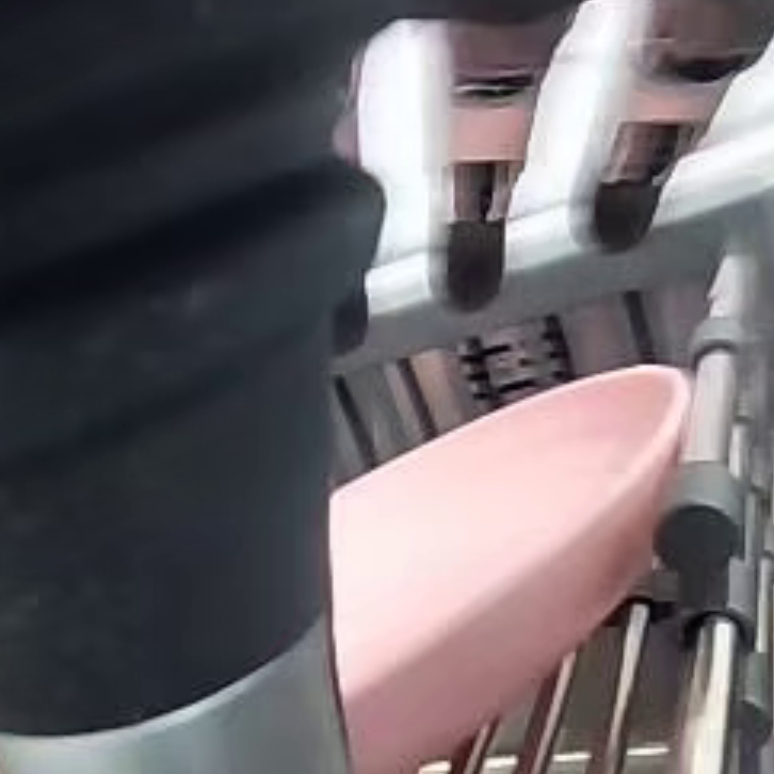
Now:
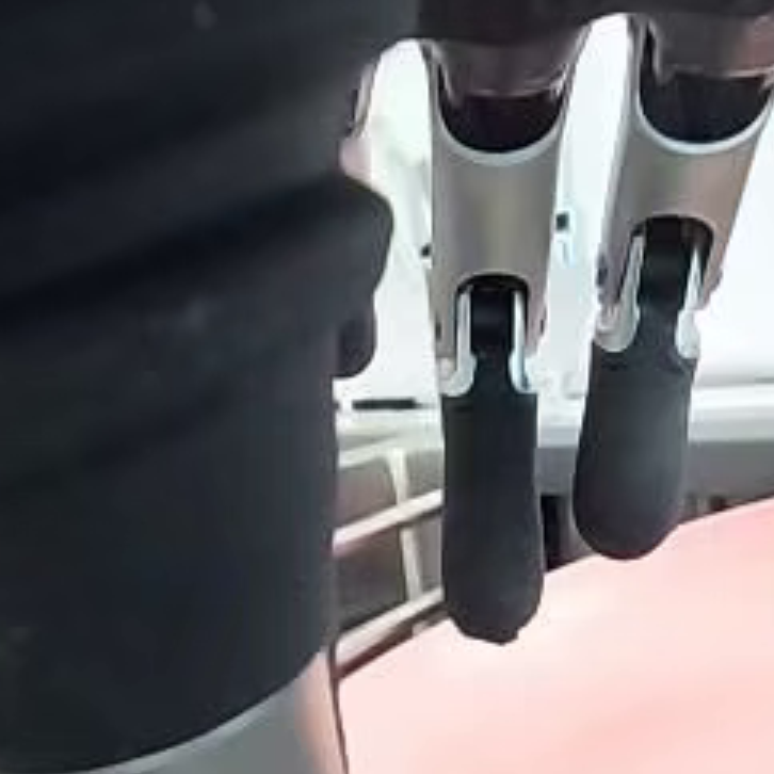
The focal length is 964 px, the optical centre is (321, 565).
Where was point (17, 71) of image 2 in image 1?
on the gripper
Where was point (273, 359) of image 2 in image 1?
on the gripper
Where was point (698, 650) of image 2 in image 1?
[391, 540]
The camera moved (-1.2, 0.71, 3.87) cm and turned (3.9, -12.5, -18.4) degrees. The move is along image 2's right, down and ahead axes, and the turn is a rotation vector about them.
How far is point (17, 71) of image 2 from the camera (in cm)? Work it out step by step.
Same point in image 1: it moves with the camera, so can't triangulate
Estimated depth ≈ 4.0 cm
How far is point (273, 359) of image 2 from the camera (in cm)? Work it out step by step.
Same point in image 1: it moves with the camera, so can't triangulate
Estimated depth ≈ 5.2 cm
